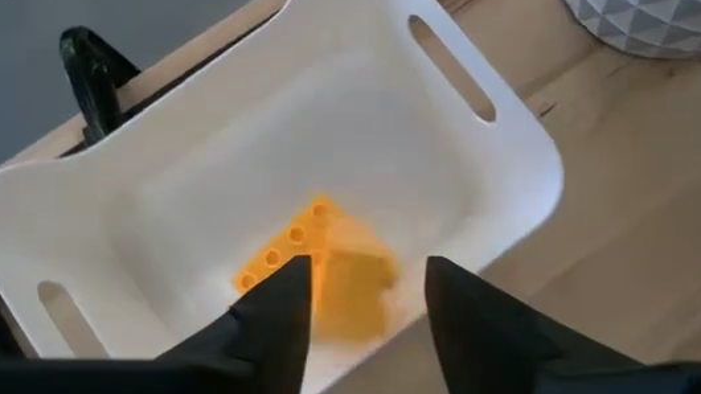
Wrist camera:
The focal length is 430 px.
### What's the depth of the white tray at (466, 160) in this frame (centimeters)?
It's 23.4 centimeters away.

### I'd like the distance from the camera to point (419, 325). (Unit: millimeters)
Around 226 millimeters.

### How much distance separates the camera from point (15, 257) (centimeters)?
17.5 centimeters from the camera.

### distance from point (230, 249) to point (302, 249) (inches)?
Straight line: 1.9 inches.

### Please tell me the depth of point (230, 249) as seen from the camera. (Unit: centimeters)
It's about 23.0 centimeters away.

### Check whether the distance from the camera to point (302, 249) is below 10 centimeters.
No.

